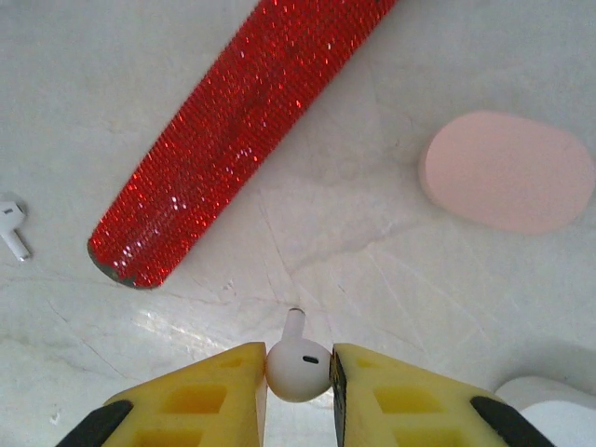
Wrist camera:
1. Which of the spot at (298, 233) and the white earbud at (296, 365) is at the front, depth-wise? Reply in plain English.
Checking the spot at (298, 233) against the white earbud at (296, 365), the one with less depth is the white earbud at (296, 365).
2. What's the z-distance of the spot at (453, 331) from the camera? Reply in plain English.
From the look of it, the spot at (453, 331) is 0.167 m from the camera.
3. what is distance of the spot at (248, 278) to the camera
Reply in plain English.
The spot at (248, 278) has a depth from the camera of 0.180 m.
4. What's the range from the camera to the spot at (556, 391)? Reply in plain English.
The distance between the lens and the spot at (556, 391) is 0.145 m.
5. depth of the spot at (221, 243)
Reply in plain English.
The spot at (221, 243) lies at roughly 0.181 m from the camera.
